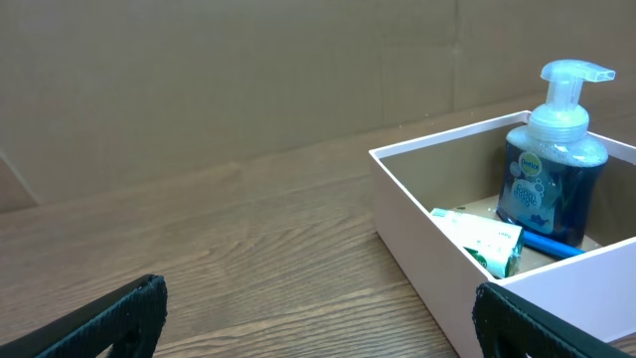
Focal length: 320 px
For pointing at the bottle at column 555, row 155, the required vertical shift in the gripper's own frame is down.
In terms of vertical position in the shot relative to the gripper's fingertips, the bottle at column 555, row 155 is further up.
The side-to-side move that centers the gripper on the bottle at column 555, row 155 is 20.1 centimetres to the right.
